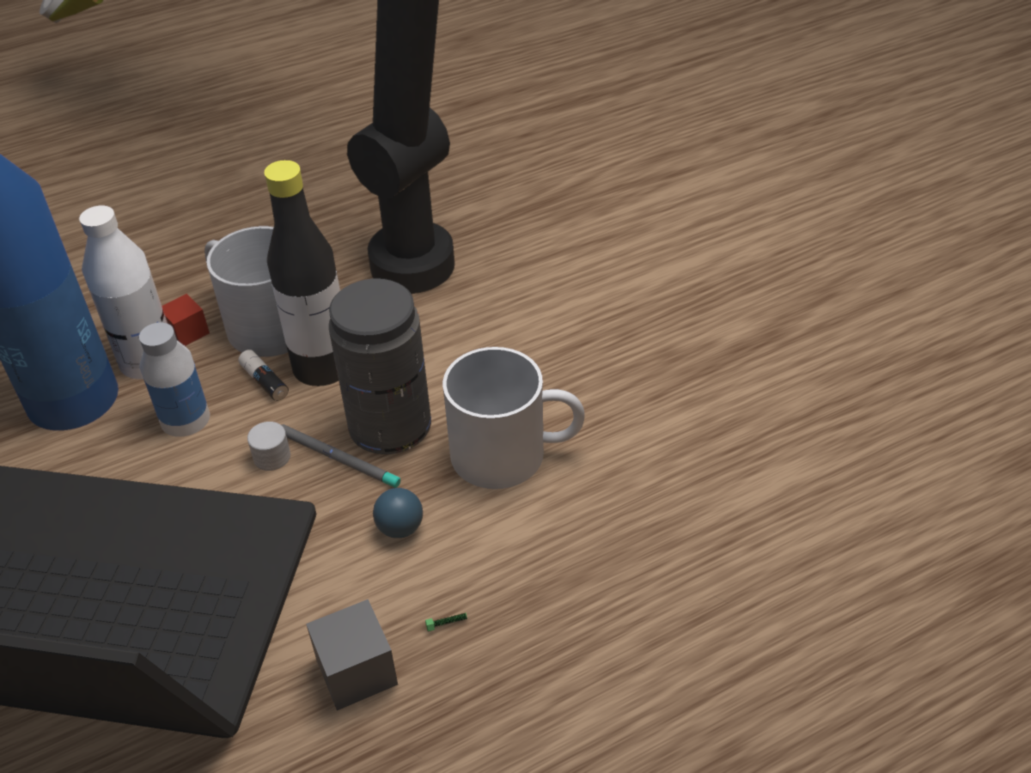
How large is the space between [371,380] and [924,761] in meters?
0.523

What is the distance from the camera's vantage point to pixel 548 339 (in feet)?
3.798

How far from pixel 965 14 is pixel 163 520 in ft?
4.182

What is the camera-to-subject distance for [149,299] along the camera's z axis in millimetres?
1084

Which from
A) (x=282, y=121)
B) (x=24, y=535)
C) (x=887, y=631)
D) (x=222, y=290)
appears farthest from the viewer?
(x=282, y=121)

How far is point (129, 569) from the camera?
0.958 m

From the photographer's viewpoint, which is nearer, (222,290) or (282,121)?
(222,290)

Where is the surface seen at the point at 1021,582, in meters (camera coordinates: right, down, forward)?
(0.413, 0.160, 0.939)

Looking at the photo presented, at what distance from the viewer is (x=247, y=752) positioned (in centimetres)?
85.3

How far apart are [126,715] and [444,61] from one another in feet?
3.272

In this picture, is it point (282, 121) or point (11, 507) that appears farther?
point (282, 121)

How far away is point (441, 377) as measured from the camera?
112.4cm

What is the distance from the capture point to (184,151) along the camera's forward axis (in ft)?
4.635

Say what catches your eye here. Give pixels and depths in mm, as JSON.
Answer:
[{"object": "block", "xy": [352, 654], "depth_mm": 852}, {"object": "battery", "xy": [263, 375], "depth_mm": 1108}]

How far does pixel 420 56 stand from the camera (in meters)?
1.021

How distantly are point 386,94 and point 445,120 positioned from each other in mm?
399

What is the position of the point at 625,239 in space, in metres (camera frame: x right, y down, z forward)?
(0.121, -0.162, 1.268)

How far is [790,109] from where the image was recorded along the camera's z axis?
4.725 ft
